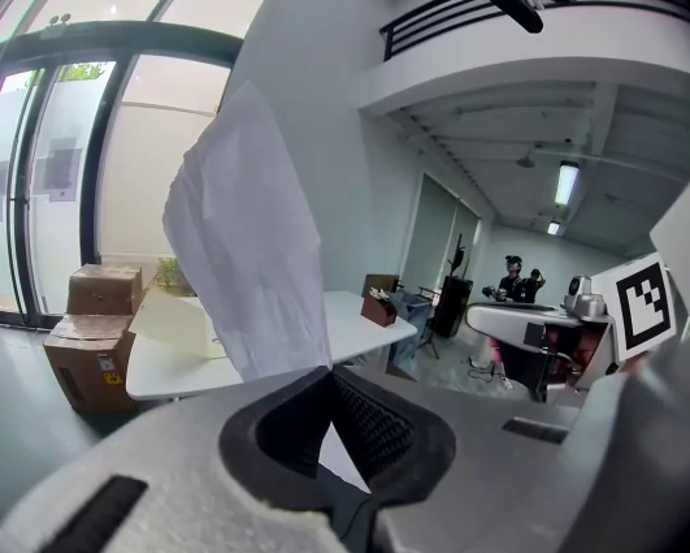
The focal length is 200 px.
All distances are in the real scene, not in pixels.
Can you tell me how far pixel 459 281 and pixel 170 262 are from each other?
12.142 ft

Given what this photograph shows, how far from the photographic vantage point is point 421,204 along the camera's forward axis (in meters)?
2.693

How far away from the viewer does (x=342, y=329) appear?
31.92 inches

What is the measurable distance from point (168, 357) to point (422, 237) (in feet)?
10.392

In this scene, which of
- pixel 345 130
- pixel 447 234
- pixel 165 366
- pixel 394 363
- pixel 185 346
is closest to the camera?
pixel 165 366

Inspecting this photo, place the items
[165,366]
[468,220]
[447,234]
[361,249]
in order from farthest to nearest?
1. [468,220]
2. [447,234]
3. [361,249]
4. [165,366]

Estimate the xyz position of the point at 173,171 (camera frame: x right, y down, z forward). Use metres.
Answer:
(-1.286, -0.803, 1.053)

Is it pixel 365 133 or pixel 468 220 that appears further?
pixel 468 220

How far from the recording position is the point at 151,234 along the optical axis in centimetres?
108.4

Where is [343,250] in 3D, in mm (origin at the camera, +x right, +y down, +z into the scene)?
(-11, -257, 1918)

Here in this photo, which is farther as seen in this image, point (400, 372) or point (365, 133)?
point (400, 372)

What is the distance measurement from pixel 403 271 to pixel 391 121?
1869 mm

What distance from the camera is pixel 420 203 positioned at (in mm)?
2670

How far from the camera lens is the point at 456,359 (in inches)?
98.49

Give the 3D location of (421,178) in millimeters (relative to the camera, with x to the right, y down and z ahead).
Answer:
(1018, -1262, 2337)

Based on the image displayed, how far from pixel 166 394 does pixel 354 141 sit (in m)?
2.086

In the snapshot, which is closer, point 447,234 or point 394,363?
point 394,363

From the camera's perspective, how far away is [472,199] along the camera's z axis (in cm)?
355.9

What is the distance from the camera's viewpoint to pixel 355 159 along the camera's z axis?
5.539 ft

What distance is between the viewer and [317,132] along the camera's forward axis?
4.578 ft

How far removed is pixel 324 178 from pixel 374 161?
647 millimetres

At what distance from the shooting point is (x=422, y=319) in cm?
226.2

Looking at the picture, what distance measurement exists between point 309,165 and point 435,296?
2.800 meters
